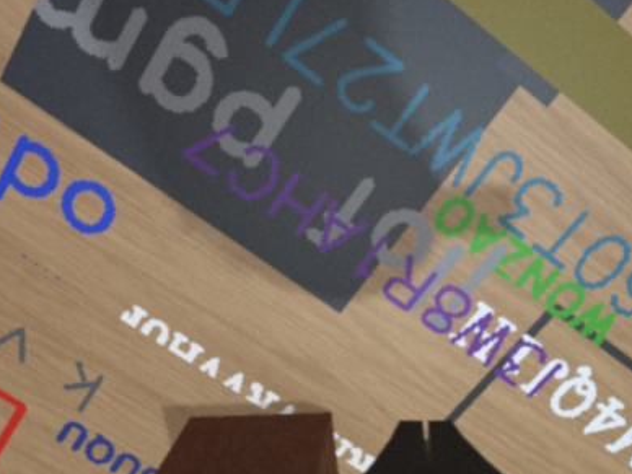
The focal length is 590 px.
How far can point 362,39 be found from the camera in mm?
187

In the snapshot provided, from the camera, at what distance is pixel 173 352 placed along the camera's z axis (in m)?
0.231

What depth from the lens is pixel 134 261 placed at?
0.222 metres

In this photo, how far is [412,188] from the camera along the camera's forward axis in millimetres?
198

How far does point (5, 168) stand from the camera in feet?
0.720

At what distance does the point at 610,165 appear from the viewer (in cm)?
18.5

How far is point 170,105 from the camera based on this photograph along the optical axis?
20.3cm

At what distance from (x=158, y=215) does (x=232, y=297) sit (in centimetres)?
3.8

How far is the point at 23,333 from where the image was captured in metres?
0.238

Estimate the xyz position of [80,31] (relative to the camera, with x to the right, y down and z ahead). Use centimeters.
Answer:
(-7.2, -6.4, 20.1)

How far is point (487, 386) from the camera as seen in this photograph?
0.214 meters

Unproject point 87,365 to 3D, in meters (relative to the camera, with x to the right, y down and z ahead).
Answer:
(-0.087, 0.050, 0.238)

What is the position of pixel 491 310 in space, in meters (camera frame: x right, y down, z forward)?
(0.063, 0.026, 0.206)
